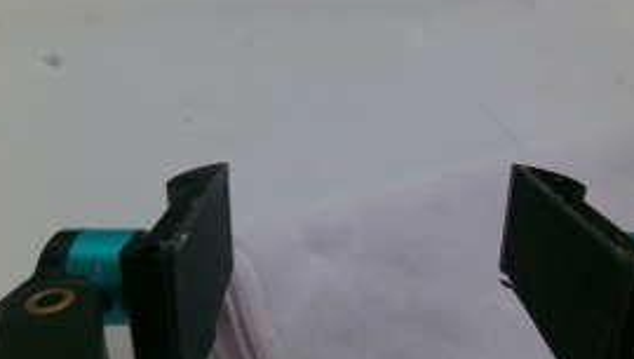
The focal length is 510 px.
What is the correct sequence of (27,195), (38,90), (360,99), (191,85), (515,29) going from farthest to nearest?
1. (515,29)
2. (360,99)
3. (191,85)
4. (38,90)
5. (27,195)

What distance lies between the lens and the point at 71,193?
162 mm

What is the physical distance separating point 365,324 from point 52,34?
0.17 meters

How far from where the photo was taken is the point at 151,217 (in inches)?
6.48

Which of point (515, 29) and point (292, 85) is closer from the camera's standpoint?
point (292, 85)

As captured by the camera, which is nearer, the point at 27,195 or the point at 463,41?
the point at 27,195

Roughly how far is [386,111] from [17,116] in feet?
0.49

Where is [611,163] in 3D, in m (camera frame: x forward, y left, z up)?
(0.260, -0.152, 0.008)

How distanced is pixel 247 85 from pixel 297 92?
2.2 centimetres

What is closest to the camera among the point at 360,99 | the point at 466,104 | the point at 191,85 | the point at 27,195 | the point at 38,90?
the point at 27,195

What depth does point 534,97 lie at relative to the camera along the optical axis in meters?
0.28

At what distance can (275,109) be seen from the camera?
21.6 cm

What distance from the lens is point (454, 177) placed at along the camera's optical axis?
219 mm

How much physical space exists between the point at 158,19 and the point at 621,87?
28.1cm

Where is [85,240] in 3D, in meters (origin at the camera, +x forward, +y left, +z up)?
(0.079, 0.036, -0.009)

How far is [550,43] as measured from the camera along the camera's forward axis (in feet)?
1.10

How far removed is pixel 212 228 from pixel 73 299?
0.03 metres

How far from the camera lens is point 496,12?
0.34 metres

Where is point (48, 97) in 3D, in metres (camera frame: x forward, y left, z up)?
(0.186, 0.098, 0.030)

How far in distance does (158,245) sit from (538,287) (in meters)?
0.07

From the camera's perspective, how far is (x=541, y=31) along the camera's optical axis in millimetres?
343

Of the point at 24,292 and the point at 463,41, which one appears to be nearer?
the point at 24,292

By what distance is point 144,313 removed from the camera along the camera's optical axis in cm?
6.8
